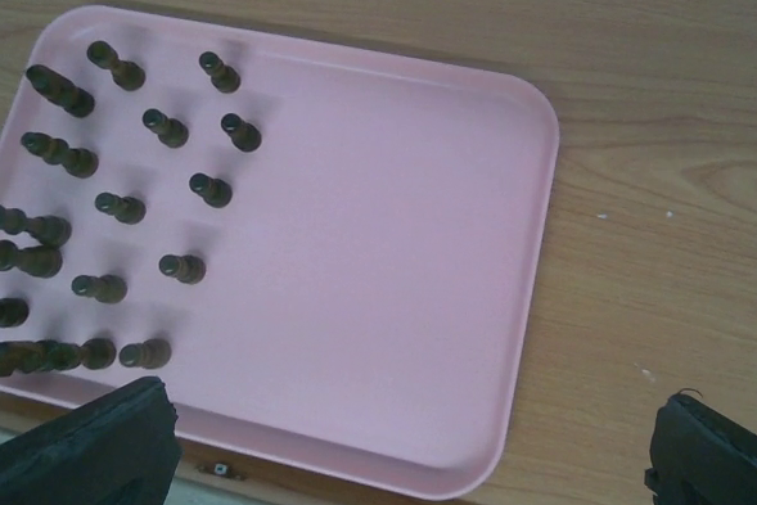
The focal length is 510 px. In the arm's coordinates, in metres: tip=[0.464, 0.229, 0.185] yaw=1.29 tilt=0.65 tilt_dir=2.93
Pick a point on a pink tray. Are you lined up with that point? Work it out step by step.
Pink tray: pixel (347, 338)
Going straight down, the gripper lands at: (436, 367)
Error right in the picture: about -0.047 m
Error up in the picture: about 0.014 m
Picture right, in the arm's axes = (cos(yaw), sin(yaw)) = (cos(1.29), sin(1.29)) = (0.277, 0.961)
Picture up, in the arm's axes = (-sin(yaw), cos(yaw)) = (-0.961, 0.277)
Move = error right * picture right + error up * picture up = -0.047 * (0.277, 0.961) + 0.014 * (-0.961, 0.277) = (-0.026, -0.041) m
New position = tip + move = (0.464, 0.229) + (-0.026, -0.041) = (0.438, 0.188) m
Length of the move = sqrt((-0.026)^2 + (-0.041)^2) = 0.049 m
Lined up (within 0.02 m)? 0.049 >= 0.02, so no
